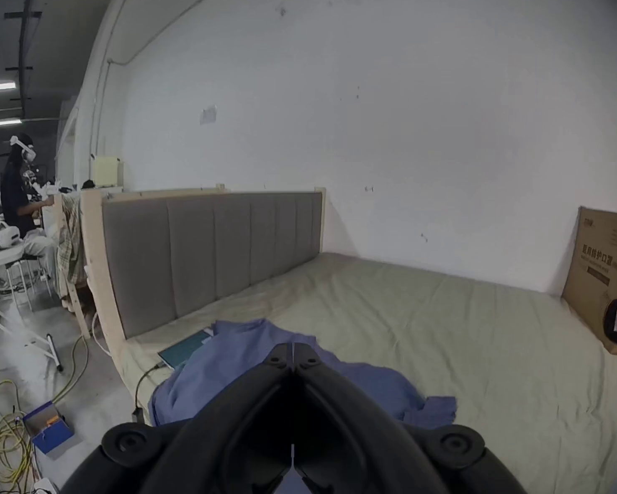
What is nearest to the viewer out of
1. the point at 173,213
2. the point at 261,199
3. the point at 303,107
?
the point at 173,213

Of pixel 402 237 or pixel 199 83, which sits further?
pixel 199 83

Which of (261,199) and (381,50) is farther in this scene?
(381,50)

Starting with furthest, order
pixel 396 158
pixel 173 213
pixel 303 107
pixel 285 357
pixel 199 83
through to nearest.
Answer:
pixel 199 83 > pixel 303 107 > pixel 396 158 > pixel 173 213 > pixel 285 357

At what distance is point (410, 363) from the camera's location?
483 mm

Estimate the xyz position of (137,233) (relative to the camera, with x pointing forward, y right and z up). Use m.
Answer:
(0.451, -0.391, 0.030)

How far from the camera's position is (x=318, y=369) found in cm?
8.5

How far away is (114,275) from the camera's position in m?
0.41

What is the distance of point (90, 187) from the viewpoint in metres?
2.21

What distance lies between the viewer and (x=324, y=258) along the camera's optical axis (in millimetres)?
1294

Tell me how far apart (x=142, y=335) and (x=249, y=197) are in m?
0.55

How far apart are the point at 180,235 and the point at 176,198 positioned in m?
0.10

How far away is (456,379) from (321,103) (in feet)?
4.81

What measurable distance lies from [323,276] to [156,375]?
2.493 feet

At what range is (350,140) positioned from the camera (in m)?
1.25

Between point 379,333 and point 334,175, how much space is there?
3.200 feet

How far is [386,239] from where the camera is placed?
1.27 m

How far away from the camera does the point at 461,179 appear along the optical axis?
1.02 metres

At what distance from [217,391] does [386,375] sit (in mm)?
321

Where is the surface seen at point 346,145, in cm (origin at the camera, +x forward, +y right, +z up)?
(126.5, 22.3, 57.5)

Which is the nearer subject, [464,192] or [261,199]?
[261,199]

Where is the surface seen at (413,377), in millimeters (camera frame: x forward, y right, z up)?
(438, 232, -282)

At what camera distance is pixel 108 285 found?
15.92 inches
